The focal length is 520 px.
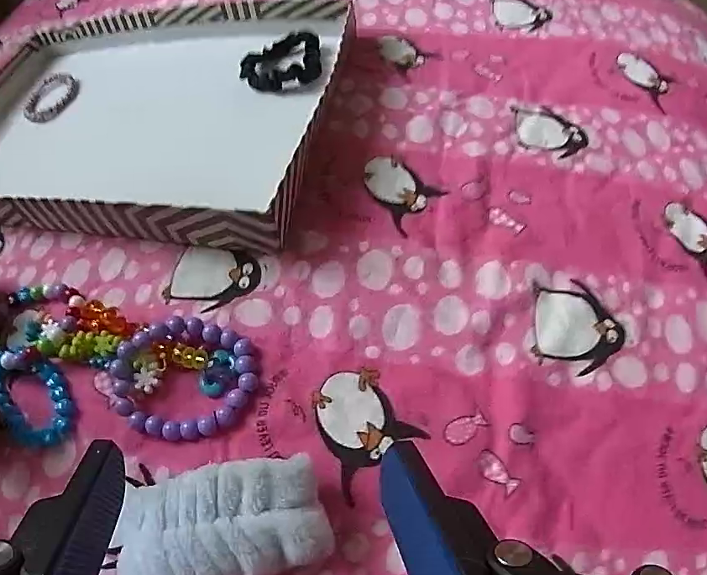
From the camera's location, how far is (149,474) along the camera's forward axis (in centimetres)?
21.3

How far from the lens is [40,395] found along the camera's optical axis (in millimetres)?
236

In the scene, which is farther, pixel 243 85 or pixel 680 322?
pixel 243 85

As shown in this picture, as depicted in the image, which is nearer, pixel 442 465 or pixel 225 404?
pixel 442 465

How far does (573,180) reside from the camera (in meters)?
0.294

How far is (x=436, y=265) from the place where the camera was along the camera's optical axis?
0.873ft

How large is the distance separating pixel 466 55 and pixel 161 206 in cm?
25.6

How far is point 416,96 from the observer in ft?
1.119

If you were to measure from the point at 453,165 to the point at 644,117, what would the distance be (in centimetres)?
16.1

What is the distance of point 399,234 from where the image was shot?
0.278m

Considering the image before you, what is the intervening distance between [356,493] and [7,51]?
57.4cm

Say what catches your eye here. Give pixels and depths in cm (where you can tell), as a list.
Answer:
- black scrunchie (280, 62): 37.0 cm
- pale blue fluffy band (226, 525)
- silver bracelet (49, 97)
- striped box tray (104, 217): 26.9 cm

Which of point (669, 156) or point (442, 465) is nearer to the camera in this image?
point (442, 465)

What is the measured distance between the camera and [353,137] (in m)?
0.323

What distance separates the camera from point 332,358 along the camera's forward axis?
0.793 feet

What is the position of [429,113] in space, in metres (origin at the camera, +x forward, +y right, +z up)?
(0.329, 0.054, 0.114)

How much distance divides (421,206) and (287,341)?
0.357 feet

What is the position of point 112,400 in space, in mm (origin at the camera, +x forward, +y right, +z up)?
(231, -118, -56)
